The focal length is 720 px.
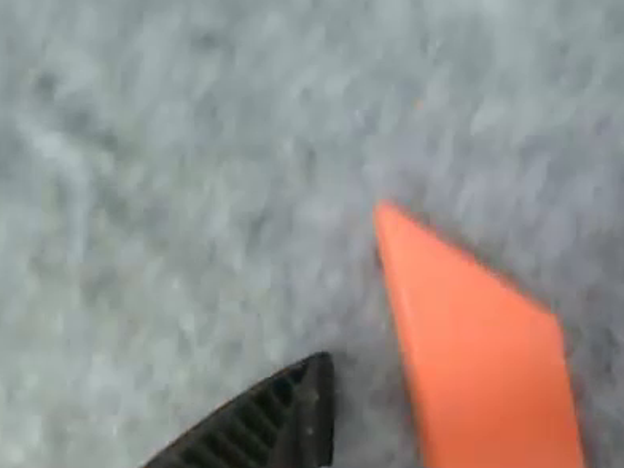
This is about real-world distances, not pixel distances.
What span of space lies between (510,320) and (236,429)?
4.7cm

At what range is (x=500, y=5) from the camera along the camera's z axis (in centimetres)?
12.3

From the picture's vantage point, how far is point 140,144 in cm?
11.7

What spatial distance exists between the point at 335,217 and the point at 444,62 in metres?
0.032

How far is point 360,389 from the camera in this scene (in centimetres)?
12.1

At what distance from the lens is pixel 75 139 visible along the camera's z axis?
116 mm

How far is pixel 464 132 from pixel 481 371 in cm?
4.0

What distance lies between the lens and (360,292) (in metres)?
0.121

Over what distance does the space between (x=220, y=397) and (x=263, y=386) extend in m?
0.013

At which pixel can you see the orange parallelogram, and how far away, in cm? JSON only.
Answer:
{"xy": [476, 343], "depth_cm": 11.4}

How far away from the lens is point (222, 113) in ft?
0.387

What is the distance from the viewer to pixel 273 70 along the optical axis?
0.390ft

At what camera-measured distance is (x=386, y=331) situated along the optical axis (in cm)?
12.2

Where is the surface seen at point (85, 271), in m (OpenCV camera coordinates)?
(-0.035, 0.006, 0.116)

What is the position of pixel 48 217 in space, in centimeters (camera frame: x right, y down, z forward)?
(-4.0, -0.3, 11.5)
